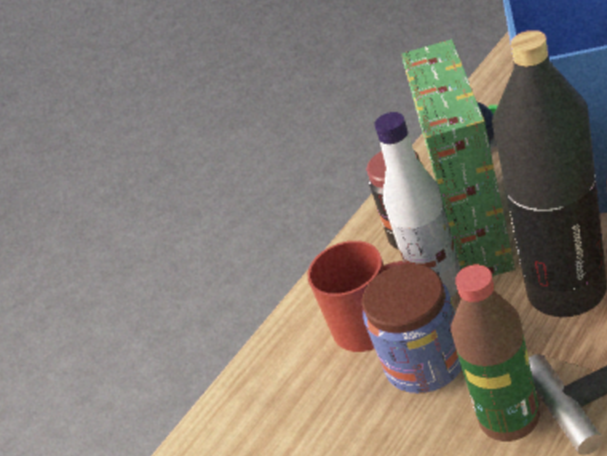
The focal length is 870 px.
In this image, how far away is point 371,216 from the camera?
1118 mm

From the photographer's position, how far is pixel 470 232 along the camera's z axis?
0.93m

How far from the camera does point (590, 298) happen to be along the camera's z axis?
882mm

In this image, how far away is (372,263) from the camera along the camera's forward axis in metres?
0.96

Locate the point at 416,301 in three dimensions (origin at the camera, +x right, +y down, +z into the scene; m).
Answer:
(0.109, 0.071, 0.831)

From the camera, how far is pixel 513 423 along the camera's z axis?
0.79 metres

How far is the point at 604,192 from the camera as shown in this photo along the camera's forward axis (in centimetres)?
97.1

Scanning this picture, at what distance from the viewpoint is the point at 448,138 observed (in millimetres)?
849

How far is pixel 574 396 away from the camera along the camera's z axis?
2.608 feet

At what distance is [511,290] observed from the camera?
94.8 centimetres
